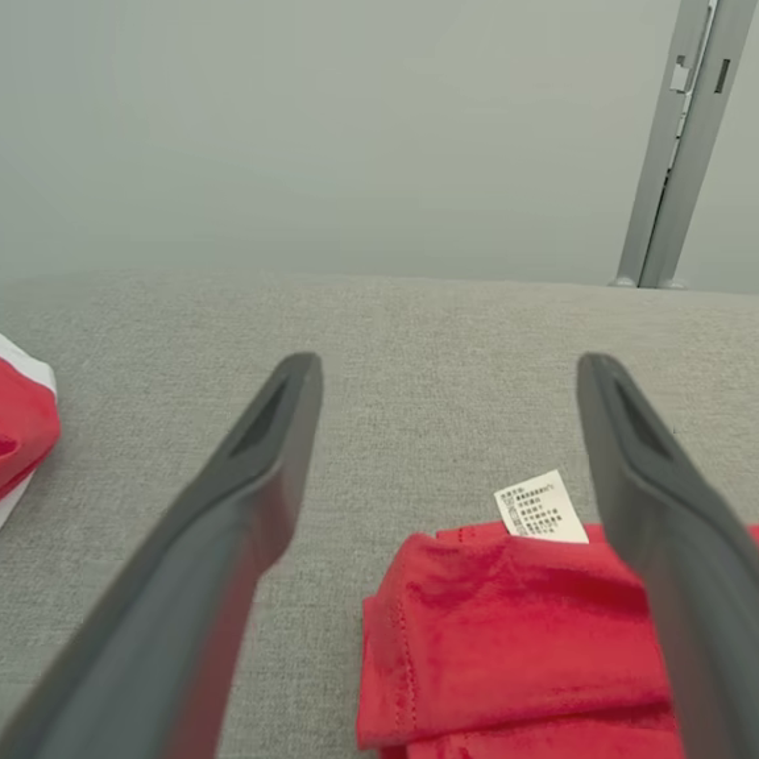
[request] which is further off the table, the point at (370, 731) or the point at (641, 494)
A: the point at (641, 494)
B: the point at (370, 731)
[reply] A
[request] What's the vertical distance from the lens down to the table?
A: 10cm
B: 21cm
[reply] B
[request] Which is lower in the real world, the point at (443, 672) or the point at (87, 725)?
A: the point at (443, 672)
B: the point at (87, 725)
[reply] A
